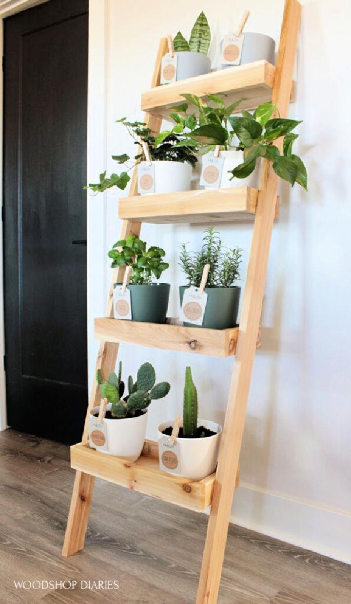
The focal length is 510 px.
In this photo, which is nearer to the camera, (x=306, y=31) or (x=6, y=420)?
(x=306, y=31)

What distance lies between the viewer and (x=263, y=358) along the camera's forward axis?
176 centimetres

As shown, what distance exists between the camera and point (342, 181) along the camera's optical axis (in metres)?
1.58

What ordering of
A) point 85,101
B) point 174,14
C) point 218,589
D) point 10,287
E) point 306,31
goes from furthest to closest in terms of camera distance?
point 10,287
point 85,101
point 174,14
point 306,31
point 218,589

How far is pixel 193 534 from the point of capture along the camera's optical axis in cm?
172

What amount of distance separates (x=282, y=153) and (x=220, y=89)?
27 centimetres

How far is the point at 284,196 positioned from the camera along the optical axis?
1.69 m

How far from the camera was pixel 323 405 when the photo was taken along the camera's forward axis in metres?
1.64

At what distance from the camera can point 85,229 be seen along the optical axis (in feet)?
7.81

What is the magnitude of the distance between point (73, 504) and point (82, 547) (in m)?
0.14

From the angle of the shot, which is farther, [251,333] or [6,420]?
[6,420]

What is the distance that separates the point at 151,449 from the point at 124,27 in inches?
64.5

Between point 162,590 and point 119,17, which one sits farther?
point 119,17

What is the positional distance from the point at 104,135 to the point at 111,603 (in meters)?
1.68

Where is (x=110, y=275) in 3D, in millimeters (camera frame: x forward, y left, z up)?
(2168, 274, 113)

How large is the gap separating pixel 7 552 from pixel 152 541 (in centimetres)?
45

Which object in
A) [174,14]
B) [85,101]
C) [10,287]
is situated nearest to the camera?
[174,14]

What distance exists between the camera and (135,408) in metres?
1.57

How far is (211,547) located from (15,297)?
1807 millimetres

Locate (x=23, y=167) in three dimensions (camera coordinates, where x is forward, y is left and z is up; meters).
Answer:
(2.62, 0.77, 0.69)

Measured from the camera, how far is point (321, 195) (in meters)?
1.62

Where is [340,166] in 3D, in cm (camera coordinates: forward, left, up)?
(159, -51, 42)

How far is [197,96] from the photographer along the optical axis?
152cm
